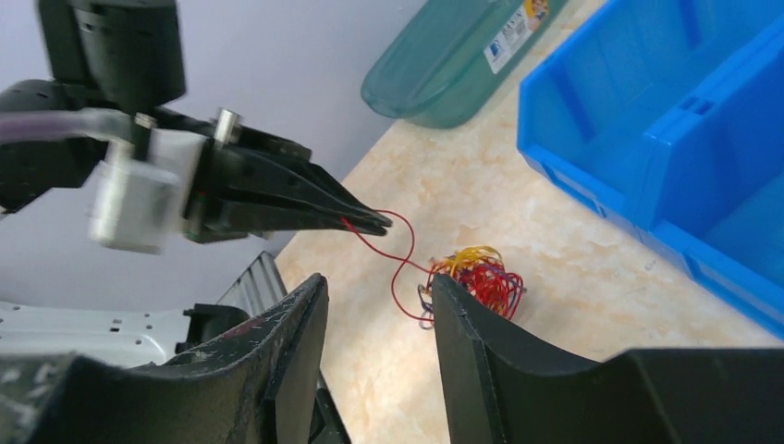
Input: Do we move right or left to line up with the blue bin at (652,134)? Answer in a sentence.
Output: That's right.
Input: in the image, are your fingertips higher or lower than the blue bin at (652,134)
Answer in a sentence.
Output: The fingertips are lower in the image.
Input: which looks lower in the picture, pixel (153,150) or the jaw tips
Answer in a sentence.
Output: The jaw tips are lower in the picture.
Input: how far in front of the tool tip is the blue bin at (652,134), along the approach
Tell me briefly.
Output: 0.128m from the fingertips.
